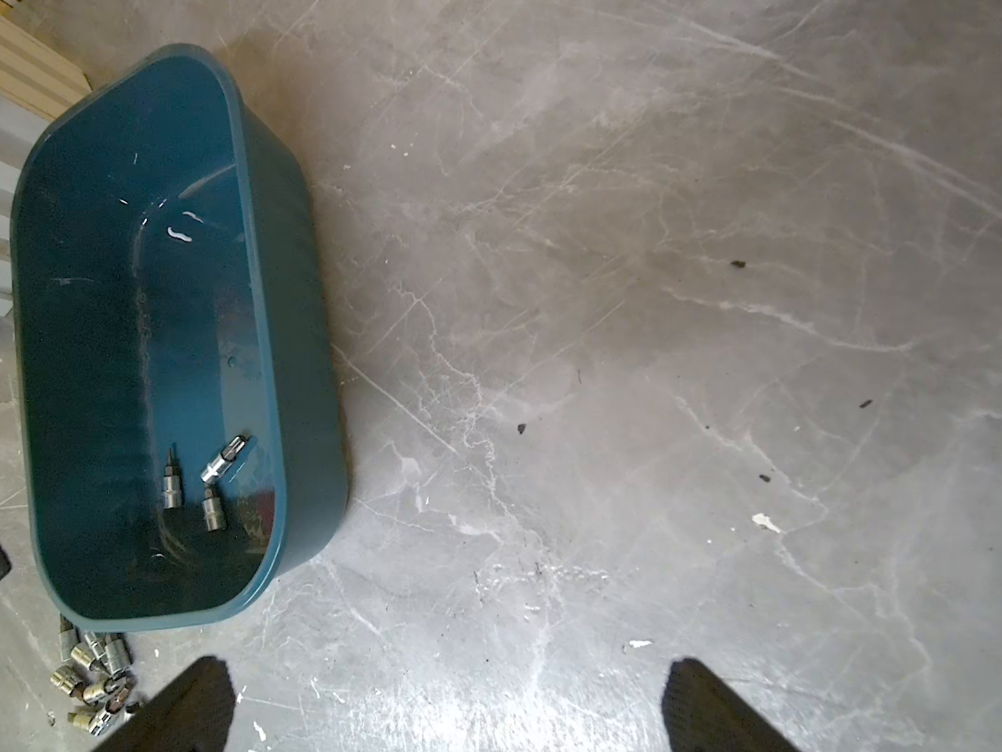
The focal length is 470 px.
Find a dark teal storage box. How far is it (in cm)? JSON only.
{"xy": [169, 303], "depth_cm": 30.0}
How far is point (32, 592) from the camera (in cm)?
34.8
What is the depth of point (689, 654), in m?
0.190
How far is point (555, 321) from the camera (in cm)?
21.6
